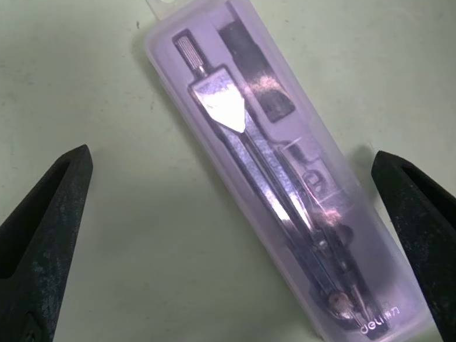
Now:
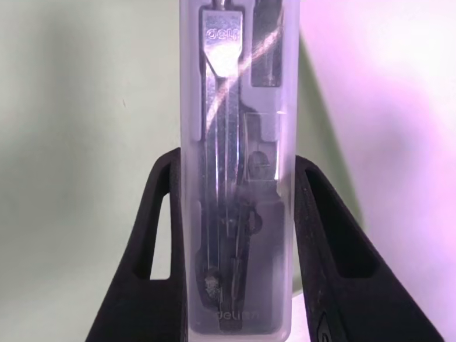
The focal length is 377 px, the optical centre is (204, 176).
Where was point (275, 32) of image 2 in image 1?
moved
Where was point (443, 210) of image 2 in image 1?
out of view
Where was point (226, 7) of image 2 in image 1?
moved
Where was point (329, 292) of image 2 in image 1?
on the gripper
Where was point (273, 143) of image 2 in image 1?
moved
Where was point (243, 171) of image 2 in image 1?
moved
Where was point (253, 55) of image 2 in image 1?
moved
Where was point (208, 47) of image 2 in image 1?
moved
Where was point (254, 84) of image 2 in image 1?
moved
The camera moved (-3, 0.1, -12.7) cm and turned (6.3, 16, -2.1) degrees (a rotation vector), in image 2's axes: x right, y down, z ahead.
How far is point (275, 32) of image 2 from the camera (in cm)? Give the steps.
In image 1: it moved, so can't triangulate
Estimated depth ≈ 10.3 cm
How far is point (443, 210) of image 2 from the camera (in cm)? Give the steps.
In image 1: out of view, so can't triangulate
Estimated depth ≈ 30.7 cm
